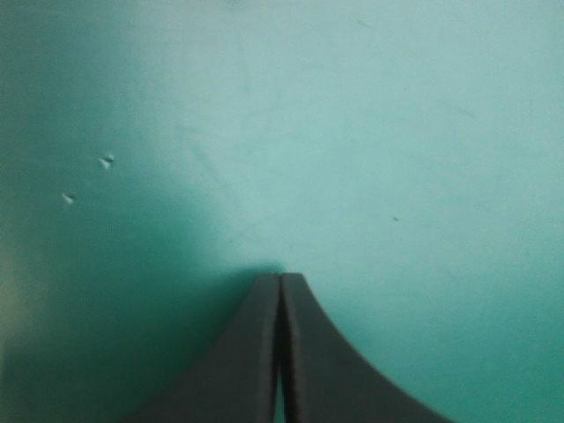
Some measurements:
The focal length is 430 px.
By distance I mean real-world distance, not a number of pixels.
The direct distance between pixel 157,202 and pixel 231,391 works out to 6.5 cm.
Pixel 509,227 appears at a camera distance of 14.5 cm.
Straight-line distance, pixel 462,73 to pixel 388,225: 5.6 cm.
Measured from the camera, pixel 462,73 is 14.3 cm away.
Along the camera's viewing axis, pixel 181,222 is 12.1 cm out.
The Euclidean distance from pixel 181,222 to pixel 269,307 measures 3.9 cm.
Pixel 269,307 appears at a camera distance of 9.5 cm.
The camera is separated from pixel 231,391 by 6.6 cm.
